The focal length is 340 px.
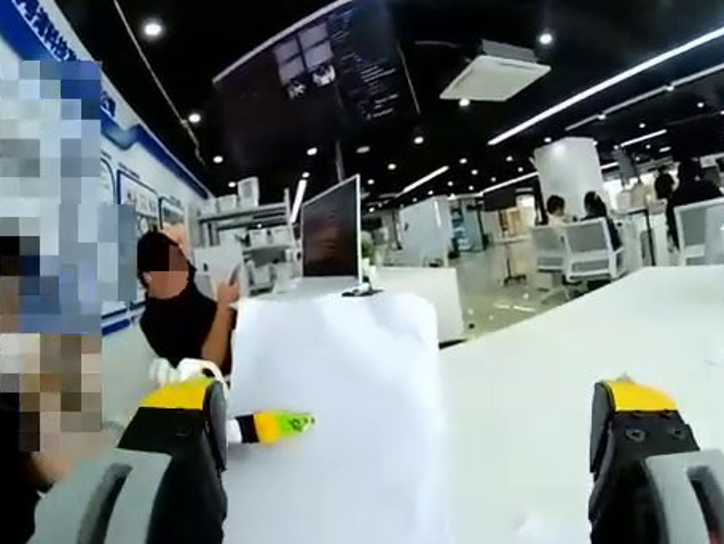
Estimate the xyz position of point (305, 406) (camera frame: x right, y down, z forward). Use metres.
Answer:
(-0.051, 0.117, 0.274)

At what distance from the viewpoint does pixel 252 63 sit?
0.78 meters

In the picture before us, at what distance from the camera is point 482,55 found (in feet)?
7.79

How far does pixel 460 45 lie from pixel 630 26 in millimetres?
1903

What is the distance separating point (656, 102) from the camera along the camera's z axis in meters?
3.35

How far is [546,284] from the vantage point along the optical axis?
4.01m

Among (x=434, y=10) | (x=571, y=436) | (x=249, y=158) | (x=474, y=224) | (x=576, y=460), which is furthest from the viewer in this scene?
(x=474, y=224)

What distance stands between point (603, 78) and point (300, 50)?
4.28 m

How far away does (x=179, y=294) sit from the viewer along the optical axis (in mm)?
1199

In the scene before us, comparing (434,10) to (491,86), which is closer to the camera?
(434,10)

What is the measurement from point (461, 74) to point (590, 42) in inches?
61.43

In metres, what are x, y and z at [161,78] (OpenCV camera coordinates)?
(-2.038, -1.763, 2.447)

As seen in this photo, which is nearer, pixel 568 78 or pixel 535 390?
pixel 535 390

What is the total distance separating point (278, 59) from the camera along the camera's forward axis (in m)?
0.75

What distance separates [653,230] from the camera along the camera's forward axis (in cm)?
267.0

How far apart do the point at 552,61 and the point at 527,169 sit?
2.36 m

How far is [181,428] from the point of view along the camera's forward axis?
79 mm
